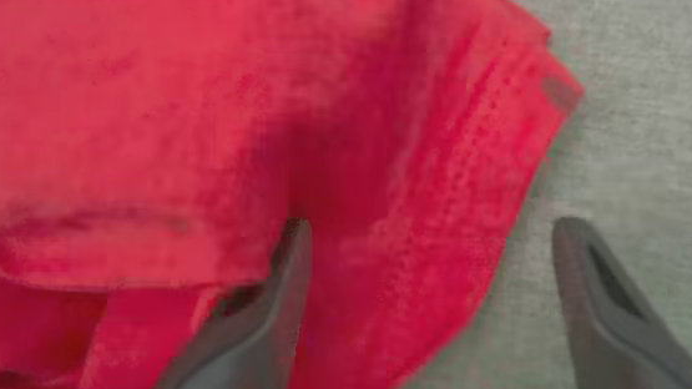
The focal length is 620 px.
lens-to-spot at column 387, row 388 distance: 11.7cm
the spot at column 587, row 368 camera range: 8.3cm
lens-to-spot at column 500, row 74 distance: 11.1cm
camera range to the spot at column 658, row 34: 12.5cm
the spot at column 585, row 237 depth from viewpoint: 9.5cm
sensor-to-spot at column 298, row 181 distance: 9.8cm
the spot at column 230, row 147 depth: 8.3cm
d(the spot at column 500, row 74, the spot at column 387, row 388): 6.4cm
